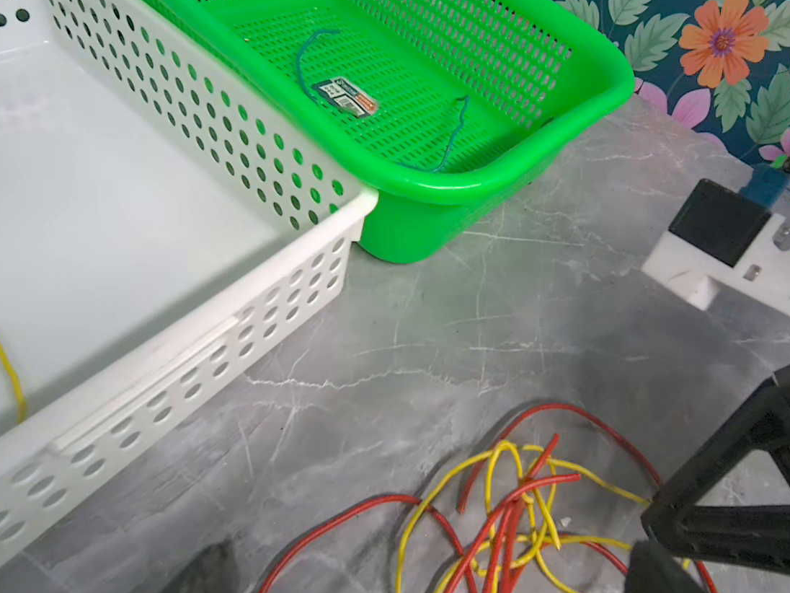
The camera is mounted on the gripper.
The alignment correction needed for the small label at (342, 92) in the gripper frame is 8.7 cm to the left and 4.2 cm up.
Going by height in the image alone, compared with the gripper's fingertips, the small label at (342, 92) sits higher.
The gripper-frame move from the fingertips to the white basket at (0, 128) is 28.6 cm to the left, 3.5 cm up and 26.3 cm forward.
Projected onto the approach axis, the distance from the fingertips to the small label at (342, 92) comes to 39.1 cm.
